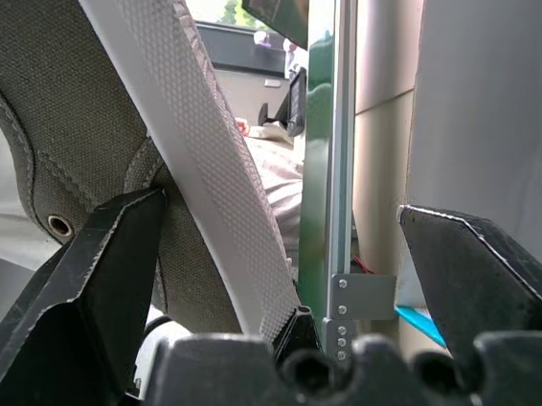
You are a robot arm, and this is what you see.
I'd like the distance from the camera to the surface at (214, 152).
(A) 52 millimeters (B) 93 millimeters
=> B
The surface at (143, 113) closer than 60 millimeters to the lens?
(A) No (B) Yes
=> A
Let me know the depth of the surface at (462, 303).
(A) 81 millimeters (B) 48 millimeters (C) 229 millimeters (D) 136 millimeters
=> A
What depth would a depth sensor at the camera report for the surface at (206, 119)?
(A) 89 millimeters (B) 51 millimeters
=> A
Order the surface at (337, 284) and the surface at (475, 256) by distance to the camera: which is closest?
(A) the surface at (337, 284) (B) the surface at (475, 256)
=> B
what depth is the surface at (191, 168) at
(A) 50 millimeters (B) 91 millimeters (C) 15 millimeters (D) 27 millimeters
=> B
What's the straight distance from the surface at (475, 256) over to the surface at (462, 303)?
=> 12 millimeters
